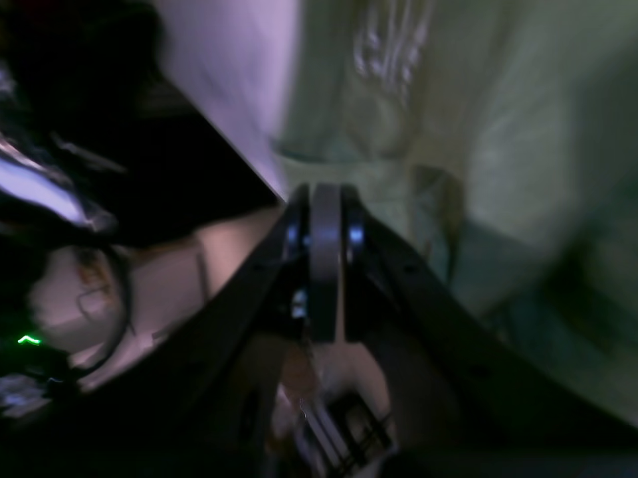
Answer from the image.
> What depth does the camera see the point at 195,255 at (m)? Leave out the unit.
4.004
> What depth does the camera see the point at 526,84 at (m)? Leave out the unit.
0.139
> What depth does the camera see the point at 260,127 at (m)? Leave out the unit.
0.331
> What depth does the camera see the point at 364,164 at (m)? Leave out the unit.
0.227
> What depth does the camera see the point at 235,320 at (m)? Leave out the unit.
0.069
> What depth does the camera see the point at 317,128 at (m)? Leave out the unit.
0.256
